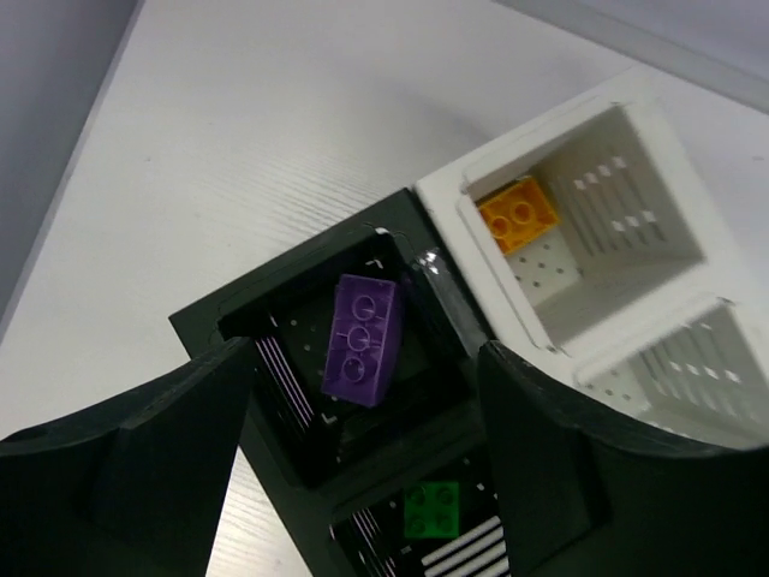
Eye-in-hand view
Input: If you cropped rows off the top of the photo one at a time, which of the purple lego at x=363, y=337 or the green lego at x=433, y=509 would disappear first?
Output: the purple lego
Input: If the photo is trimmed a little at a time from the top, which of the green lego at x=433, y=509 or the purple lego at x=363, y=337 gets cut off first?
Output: the purple lego
